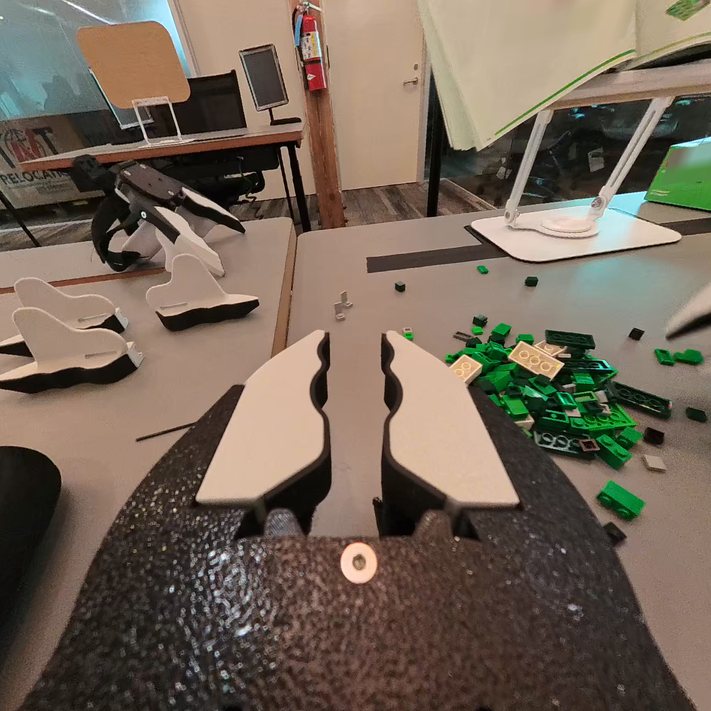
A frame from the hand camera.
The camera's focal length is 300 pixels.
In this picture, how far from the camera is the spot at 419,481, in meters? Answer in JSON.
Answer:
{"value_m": 0.067}
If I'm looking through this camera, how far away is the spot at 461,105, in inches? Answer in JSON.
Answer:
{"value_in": 12.2}
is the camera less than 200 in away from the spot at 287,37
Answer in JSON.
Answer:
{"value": true}
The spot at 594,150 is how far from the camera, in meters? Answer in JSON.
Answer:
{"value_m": 2.792}
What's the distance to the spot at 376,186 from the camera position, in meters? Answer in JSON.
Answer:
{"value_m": 3.538}
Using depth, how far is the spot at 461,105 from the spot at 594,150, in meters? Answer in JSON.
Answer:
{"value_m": 3.665}
